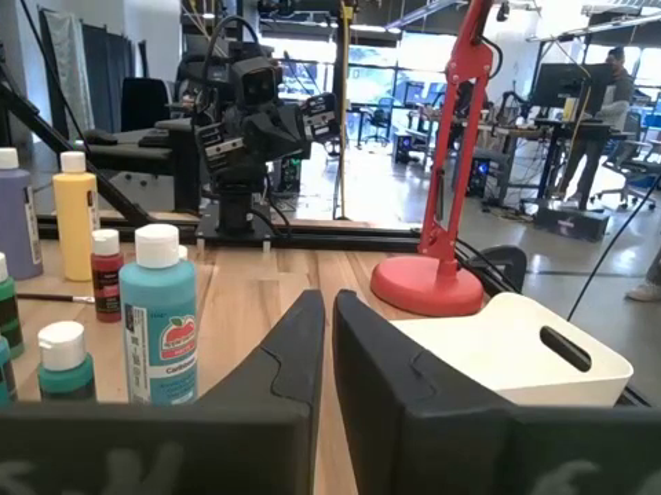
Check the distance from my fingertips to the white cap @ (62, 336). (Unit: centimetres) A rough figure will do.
24 centimetres.
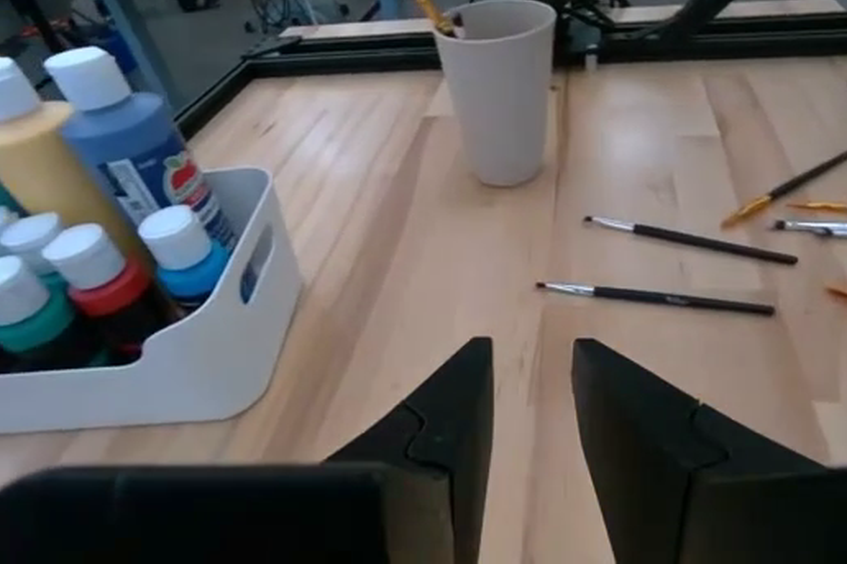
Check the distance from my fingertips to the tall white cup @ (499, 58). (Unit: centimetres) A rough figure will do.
28 centimetres.
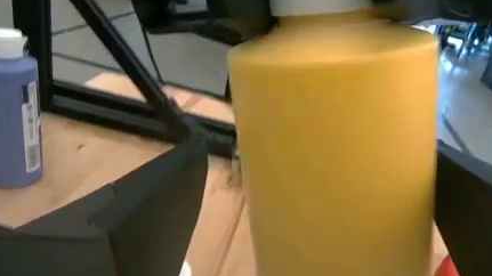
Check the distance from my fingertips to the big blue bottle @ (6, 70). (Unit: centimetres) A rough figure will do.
36 centimetres.
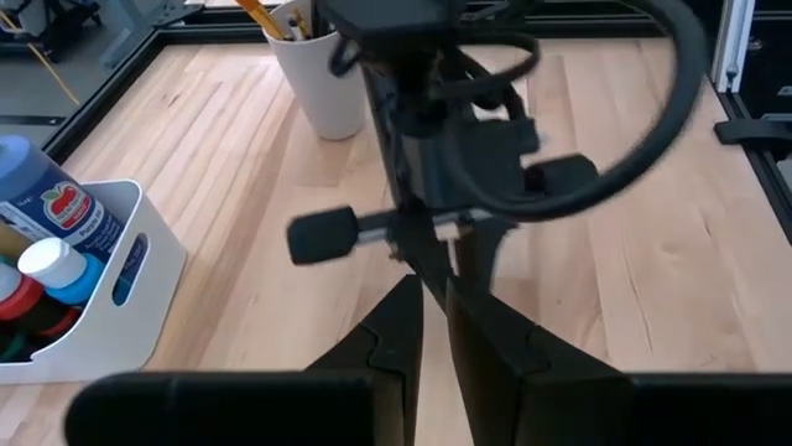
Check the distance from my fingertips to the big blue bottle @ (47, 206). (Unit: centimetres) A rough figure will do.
29 centimetres.
